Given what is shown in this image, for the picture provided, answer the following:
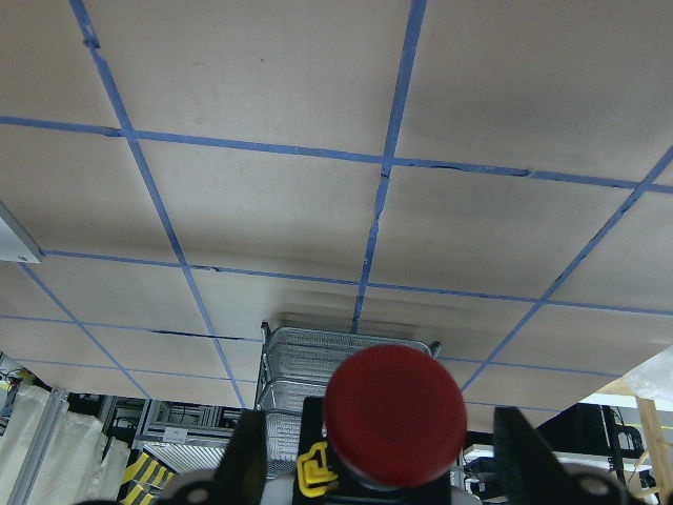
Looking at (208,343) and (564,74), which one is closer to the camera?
(564,74)

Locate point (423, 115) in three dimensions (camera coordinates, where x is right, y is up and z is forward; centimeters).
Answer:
(6.9, 11.5, 40.3)

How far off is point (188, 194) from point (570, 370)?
0.703 meters

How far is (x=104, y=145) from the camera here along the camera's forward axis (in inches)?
18.33

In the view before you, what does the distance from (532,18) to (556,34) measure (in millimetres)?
22

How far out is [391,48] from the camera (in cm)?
35.4

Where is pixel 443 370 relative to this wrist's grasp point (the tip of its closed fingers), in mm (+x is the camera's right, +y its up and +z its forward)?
(18, 24, -20)

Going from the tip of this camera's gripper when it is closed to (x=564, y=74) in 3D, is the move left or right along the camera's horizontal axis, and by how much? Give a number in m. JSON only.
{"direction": "right", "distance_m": 0.153}

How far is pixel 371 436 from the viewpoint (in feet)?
0.420

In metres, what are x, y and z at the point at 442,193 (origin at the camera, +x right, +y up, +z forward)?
(0.102, 0.061, 0.482)

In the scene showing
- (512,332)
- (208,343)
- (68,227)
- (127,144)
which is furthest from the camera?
(208,343)

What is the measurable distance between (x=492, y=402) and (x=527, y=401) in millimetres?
69

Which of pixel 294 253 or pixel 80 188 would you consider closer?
pixel 80 188

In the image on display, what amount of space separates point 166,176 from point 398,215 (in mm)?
242

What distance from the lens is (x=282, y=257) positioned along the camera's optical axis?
2.002ft

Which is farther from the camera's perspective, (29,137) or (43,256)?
(43,256)

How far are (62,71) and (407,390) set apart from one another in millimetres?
402

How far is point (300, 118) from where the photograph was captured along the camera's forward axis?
1.365ft

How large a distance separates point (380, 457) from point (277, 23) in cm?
31.2

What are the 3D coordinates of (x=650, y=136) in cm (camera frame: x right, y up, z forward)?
(25.6, 9.8, 40.1)

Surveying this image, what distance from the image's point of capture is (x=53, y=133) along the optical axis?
1.497 ft

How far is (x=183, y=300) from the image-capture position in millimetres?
738

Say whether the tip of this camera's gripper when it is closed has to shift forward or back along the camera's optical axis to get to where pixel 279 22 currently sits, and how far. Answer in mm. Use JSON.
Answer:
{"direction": "forward", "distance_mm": 183}

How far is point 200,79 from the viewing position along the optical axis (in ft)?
1.282

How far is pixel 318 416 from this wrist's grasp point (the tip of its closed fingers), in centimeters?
2.4

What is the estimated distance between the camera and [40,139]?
464 millimetres

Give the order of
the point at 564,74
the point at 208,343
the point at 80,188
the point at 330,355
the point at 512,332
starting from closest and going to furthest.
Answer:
the point at 564,74 < the point at 80,188 < the point at 512,332 < the point at 330,355 < the point at 208,343
